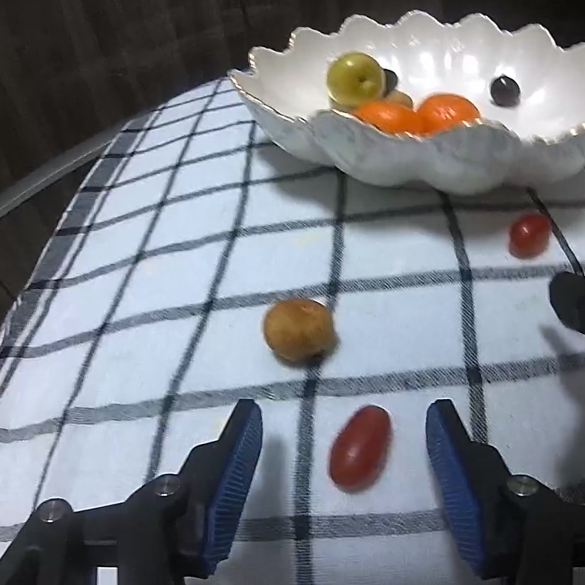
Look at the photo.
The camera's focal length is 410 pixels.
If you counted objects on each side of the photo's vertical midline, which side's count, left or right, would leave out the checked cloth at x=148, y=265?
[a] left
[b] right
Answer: b
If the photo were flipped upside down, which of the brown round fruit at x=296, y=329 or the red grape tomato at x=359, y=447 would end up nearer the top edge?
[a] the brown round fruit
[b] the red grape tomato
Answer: b
